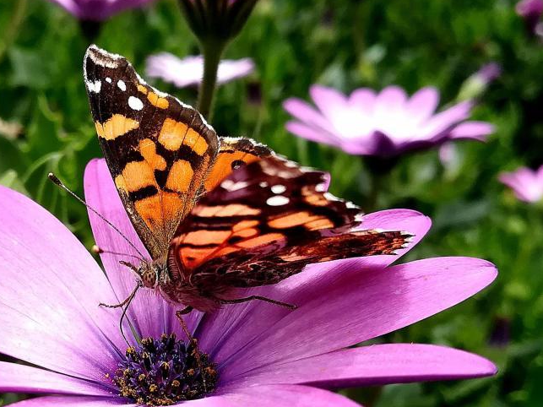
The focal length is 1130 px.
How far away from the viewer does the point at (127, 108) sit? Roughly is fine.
124 millimetres
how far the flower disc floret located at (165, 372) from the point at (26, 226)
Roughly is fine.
23 millimetres
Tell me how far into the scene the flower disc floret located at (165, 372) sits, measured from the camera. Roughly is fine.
128 millimetres
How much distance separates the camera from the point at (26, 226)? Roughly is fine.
123 millimetres
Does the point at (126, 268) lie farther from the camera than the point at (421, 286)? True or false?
true
